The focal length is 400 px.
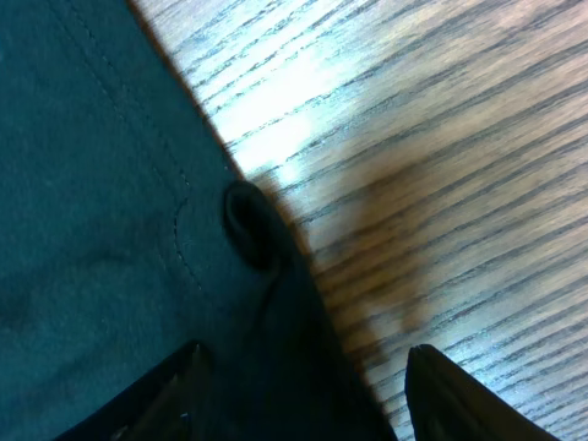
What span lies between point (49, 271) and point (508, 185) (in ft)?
0.421

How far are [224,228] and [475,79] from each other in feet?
0.242

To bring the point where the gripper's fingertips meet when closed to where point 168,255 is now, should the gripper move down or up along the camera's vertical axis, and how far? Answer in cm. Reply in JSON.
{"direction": "up", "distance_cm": 2.5}

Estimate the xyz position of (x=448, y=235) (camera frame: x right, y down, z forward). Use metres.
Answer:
(0.040, 0.004, 0.102)

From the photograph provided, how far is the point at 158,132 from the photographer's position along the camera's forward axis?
106mm

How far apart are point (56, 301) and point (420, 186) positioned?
0.355ft

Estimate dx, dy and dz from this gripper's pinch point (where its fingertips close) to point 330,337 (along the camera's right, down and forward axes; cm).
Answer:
(0.7, -0.2, 1.5)

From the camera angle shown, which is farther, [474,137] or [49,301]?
[49,301]

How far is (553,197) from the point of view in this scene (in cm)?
9.7

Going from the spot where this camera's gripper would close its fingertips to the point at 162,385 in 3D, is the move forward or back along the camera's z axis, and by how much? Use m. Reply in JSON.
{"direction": "back", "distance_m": 0.024}

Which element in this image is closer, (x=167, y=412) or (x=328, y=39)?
(x=167, y=412)

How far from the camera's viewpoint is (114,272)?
114mm

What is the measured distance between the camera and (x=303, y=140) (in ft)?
0.337

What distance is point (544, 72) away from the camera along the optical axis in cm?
9.3

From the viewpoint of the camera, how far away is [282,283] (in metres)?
0.108

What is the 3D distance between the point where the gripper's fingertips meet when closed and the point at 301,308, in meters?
0.017

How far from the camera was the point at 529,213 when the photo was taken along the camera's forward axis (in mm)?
99

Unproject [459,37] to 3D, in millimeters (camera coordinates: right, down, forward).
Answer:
(40, -44, 94)

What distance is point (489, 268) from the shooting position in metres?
0.102

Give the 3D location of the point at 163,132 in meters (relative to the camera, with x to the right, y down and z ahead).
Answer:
(-0.034, -0.023, 0.106)

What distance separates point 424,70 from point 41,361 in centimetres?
13.7

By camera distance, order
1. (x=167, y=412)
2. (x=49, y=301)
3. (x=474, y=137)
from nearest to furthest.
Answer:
(x=167, y=412) < (x=474, y=137) < (x=49, y=301)

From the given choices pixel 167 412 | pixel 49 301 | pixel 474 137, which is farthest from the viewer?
pixel 49 301

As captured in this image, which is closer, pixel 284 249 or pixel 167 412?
pixel 167 412

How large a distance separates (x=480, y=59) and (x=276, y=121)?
5.2 cm

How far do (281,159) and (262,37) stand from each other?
0.101 feet

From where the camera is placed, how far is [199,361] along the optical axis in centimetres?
9.1
